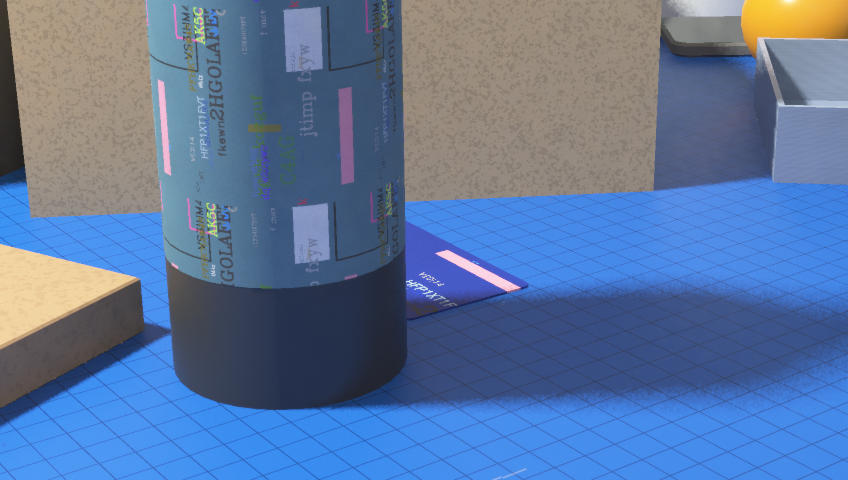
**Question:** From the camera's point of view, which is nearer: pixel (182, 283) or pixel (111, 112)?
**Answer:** pixel (182, 283)

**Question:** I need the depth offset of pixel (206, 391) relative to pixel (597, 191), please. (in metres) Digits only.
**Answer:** -0.175

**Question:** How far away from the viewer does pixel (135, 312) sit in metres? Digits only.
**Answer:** 0.511

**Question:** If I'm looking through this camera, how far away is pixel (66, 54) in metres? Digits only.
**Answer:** 0.603

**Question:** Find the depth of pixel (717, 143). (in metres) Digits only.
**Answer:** 0.709

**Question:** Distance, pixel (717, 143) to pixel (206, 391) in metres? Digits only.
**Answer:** 0.328

